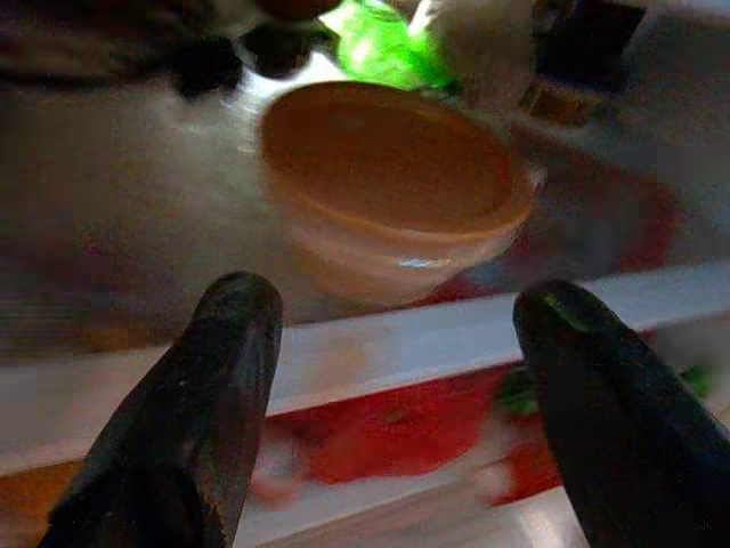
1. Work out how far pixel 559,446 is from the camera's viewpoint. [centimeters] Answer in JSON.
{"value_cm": 8.5}
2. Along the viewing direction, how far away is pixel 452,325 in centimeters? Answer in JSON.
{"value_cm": 20.8}
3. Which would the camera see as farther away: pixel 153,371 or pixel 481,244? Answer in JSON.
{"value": "pixel 481,244"}
